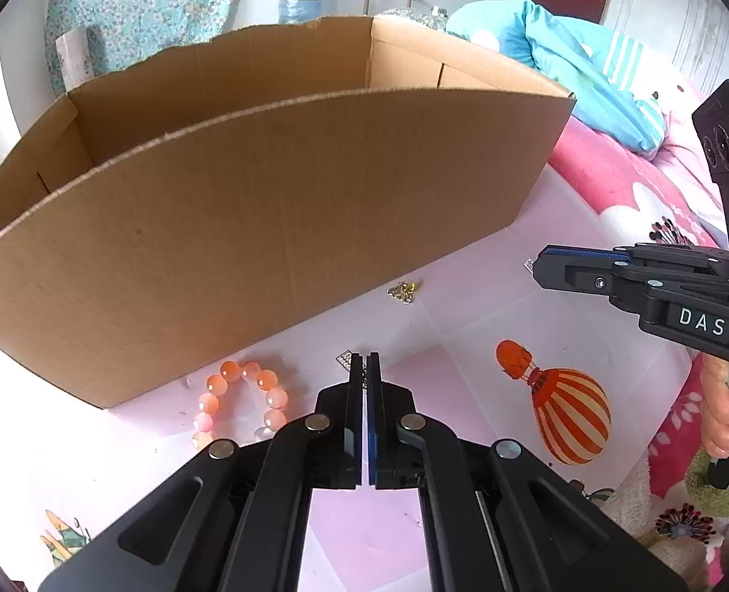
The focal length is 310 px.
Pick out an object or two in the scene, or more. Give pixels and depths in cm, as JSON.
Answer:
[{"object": "small gold trinket", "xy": [403, 291], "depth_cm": 17.0}, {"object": "big brown cardboard box", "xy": [263, 230], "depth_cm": 8.9}]

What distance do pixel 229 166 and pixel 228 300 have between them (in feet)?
0.184

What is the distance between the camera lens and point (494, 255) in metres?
0.194

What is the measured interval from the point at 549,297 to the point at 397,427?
0.157 metres

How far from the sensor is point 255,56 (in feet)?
0.628

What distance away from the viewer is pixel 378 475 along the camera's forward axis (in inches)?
2.70

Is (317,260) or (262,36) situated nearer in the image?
(317,260)

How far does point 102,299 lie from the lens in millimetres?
68

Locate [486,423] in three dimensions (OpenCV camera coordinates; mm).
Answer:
(60, 63, 133)

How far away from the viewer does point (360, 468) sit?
70 millimetres

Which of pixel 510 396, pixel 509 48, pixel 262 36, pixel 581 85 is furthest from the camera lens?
pixel 509 48

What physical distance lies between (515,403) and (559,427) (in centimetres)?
3.3

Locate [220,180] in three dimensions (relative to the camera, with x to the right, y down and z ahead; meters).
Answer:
(-0.035, -0.028, 0.065)

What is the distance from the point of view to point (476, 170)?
124 mm

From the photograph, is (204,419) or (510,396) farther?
(510,396)

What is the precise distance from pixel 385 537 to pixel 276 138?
0.490 feet

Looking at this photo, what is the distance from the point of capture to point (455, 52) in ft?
0.544

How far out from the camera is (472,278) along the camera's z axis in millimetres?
181
